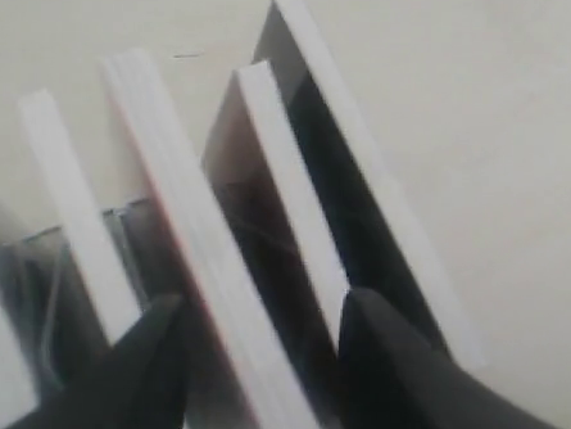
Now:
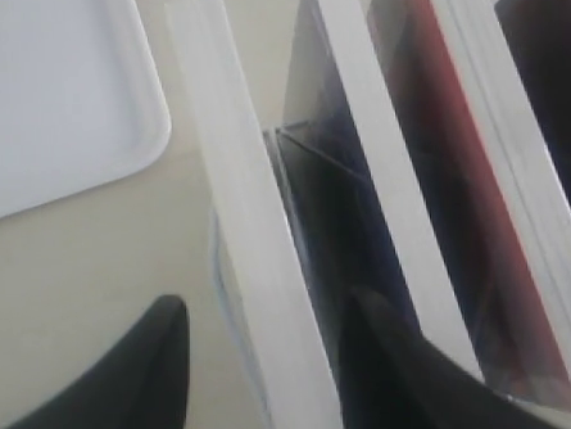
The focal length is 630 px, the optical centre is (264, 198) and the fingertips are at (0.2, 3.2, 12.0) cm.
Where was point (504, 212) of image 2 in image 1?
[210, 317]
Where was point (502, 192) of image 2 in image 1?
[205, 297]
